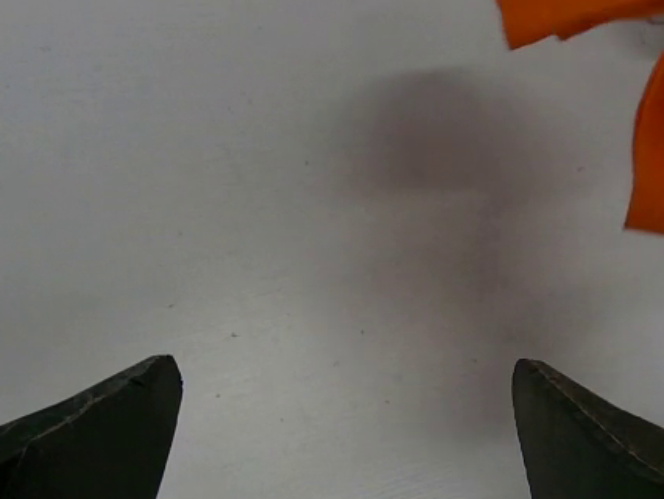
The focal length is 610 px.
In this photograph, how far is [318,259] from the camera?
1.522 ft

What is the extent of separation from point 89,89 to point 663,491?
464mm

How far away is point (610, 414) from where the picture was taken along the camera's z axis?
0.326 feet

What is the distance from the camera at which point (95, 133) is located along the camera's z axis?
447 mm

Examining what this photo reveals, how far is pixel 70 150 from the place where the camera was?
1.440 ft

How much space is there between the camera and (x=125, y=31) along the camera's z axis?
0.48 m

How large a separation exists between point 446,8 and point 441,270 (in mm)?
250

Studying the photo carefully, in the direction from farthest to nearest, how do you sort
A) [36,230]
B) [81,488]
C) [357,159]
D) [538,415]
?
1. [357,159]
2. [36,230]
3. [538,415]
4. [81,488]

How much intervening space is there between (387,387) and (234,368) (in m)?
0.11

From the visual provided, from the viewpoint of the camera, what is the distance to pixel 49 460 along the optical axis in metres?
0.09

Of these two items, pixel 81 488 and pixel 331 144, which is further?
pixel 331 144

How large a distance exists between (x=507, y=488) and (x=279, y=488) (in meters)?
0.18

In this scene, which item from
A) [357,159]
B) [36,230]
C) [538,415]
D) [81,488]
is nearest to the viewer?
[81,488]

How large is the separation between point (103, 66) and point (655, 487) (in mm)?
472

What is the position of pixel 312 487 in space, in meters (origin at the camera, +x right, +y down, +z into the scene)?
(-0.014, 0.165, 0.413)

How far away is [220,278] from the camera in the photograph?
44.0 cm

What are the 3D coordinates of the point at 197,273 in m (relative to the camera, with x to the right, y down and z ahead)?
(-0.094, 0.018, 0.436)

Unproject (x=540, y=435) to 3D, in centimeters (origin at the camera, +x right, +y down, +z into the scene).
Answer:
(4.3, 3.8, 12.1)

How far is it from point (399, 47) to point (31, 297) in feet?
1.16

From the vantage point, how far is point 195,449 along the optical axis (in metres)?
0.40

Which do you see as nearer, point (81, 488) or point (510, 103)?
point (81, 488)

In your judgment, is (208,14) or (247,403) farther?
(208,14)

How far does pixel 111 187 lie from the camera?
438mm
